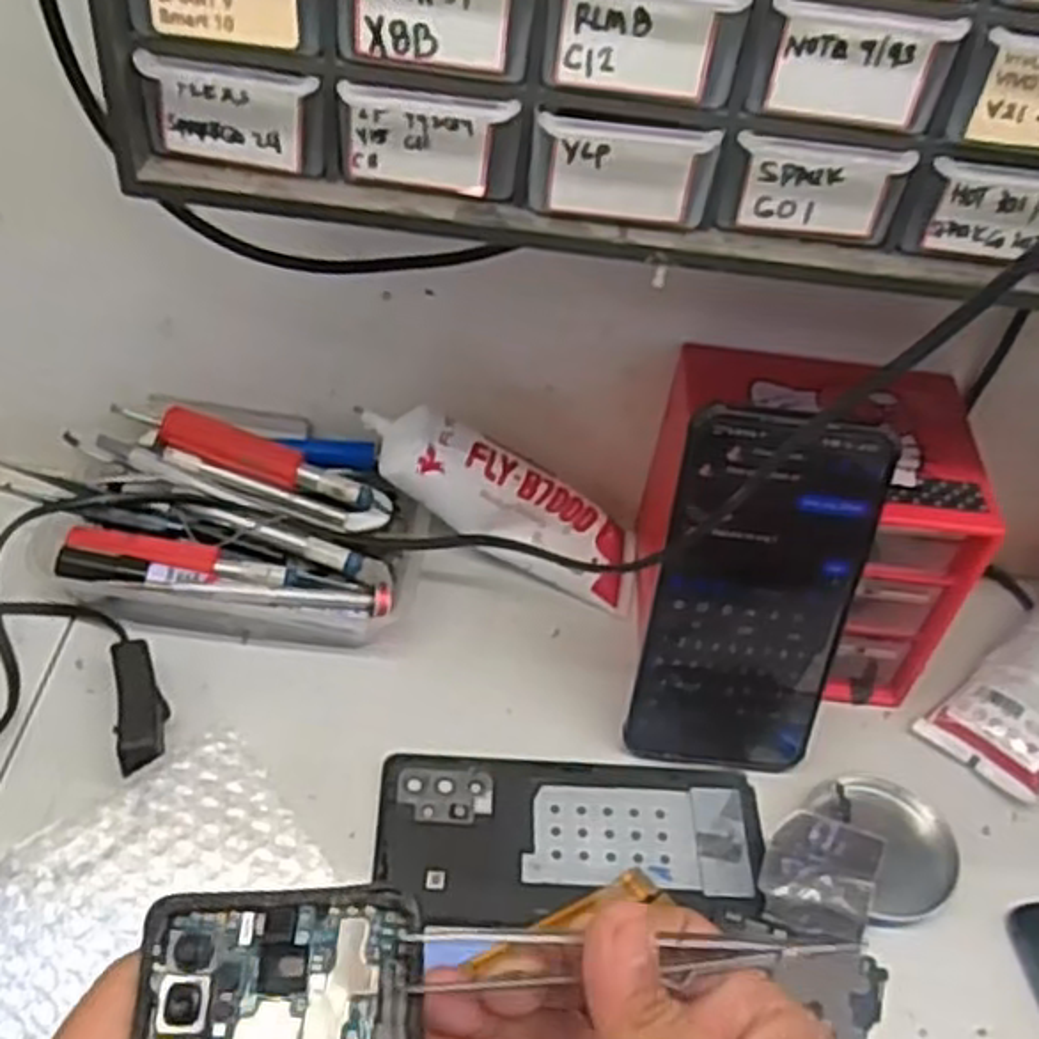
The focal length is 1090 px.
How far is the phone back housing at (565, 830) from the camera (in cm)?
44.5
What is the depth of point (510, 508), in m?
0.504
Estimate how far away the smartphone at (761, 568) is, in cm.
43.8
